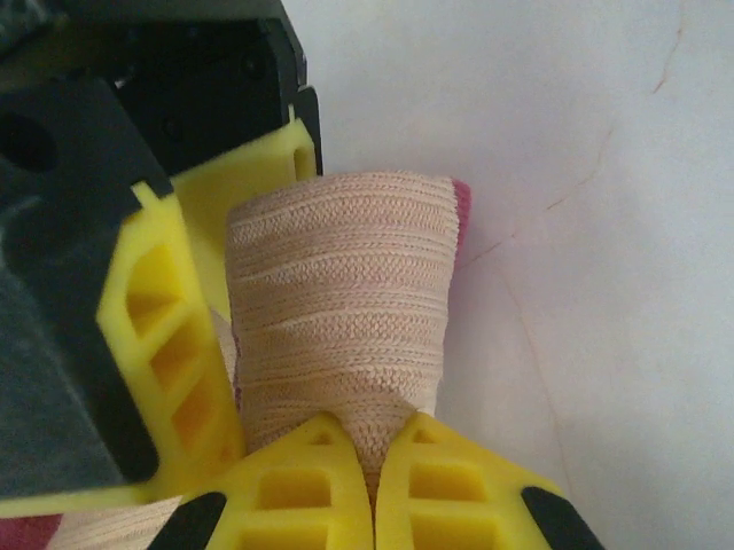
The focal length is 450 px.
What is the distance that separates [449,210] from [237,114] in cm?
5.1

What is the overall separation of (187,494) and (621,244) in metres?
0.11

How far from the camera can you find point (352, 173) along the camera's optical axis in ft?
0.29

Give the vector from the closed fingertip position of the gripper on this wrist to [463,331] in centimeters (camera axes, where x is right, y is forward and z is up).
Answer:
(2.4, 2.5, 2.0)

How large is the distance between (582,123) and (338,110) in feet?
0.28

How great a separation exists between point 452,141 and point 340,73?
0.201 feet

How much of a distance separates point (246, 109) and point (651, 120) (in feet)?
0.34

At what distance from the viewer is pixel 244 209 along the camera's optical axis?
3.70 inches

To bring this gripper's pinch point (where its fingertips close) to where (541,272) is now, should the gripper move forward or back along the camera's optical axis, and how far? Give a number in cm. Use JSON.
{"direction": "forward", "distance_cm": 2.2}

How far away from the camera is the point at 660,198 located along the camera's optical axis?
110 mm

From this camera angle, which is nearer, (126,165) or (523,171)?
(126,165)

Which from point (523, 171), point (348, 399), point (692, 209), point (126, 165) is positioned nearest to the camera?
point (126, 165)

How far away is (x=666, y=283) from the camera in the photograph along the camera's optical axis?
0.10 m

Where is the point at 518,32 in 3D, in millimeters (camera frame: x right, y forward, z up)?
(49, 146, 79)

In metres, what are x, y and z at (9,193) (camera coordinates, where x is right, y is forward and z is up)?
(-0.033, 0.042, 0.008)

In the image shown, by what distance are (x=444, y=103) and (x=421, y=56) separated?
2.5 centimetres

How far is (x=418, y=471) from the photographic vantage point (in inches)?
2.79

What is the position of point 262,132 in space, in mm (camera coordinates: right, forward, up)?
(-23, 100, 31)

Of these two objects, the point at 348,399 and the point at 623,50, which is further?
the point at 623,50

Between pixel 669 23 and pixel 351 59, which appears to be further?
pixel 351 59

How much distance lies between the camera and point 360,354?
0.280 ft

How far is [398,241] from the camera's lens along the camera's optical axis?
88 millimetres

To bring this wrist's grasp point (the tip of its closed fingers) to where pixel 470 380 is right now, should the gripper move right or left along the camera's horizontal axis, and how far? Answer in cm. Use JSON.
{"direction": "right", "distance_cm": 2.4}

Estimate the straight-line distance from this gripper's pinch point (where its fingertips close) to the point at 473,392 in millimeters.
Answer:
31

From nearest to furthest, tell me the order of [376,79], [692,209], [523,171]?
[692,209] → [523,171] → [376,79]

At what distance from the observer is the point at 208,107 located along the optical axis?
0.10 metres

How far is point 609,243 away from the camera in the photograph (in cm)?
11.1
